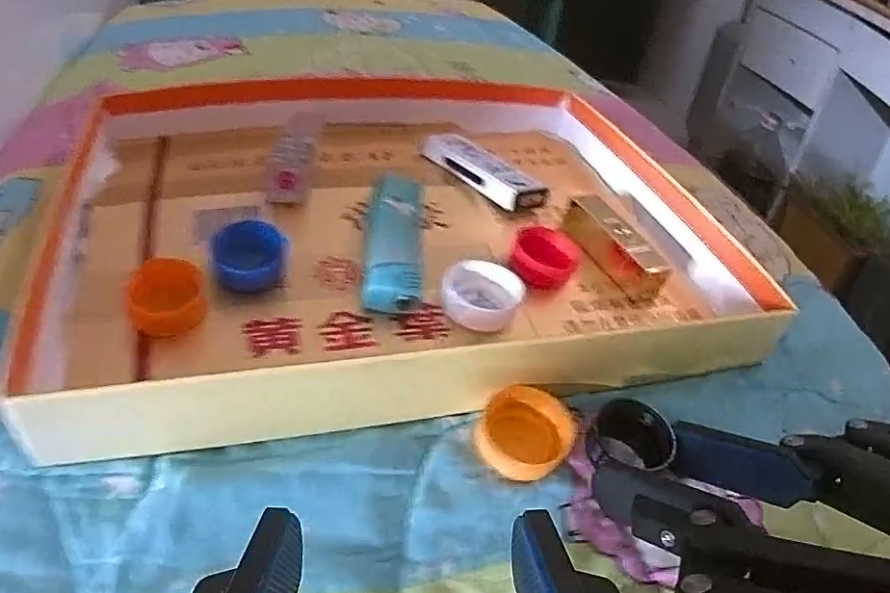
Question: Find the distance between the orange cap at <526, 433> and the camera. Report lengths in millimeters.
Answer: About 189 mm

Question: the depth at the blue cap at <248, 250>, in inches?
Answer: About 9.1 in

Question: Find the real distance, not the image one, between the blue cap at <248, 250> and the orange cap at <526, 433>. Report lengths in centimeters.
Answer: About 13.0 cm

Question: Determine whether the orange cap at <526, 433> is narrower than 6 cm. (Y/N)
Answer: Y

